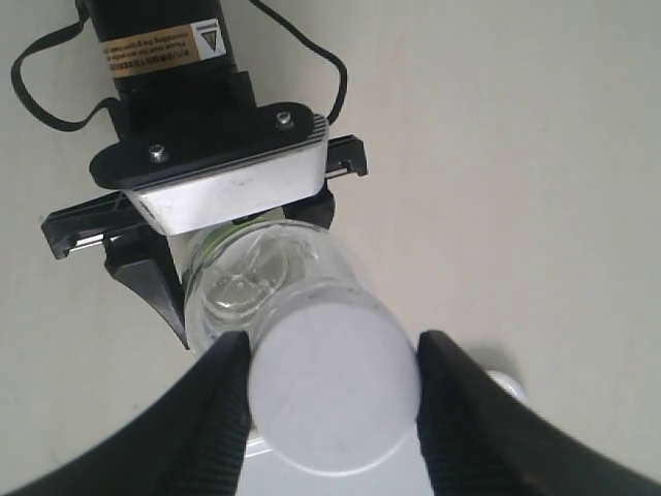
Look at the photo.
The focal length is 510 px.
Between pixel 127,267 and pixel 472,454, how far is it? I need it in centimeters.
20.1
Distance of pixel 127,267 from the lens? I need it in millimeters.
241
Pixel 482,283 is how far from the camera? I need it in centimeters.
37.3
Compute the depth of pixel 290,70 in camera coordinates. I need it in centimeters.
35.0
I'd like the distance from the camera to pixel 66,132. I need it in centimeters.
31.5
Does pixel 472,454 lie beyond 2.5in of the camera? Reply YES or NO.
YES
